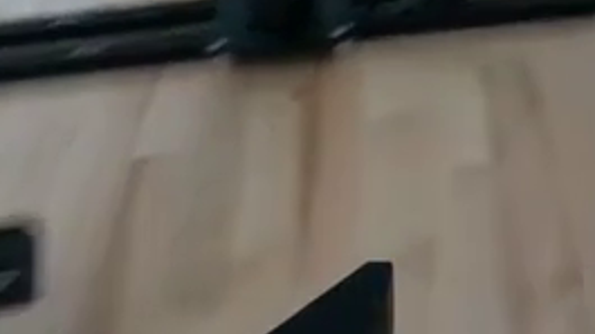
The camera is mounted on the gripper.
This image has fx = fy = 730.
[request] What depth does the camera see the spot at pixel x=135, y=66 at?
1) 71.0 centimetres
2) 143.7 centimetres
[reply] 1
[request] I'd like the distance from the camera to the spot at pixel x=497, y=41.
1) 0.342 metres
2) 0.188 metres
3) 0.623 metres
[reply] 3
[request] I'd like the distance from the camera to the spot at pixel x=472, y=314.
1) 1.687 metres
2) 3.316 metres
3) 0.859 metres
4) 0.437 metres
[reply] 4
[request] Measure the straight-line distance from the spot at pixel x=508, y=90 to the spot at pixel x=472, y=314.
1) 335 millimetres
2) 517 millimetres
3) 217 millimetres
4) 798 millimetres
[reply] 3
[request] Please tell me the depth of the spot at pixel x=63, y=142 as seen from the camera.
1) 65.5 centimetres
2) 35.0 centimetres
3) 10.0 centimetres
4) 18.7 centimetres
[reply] 1
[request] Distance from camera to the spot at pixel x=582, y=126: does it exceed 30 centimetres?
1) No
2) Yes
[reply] 2
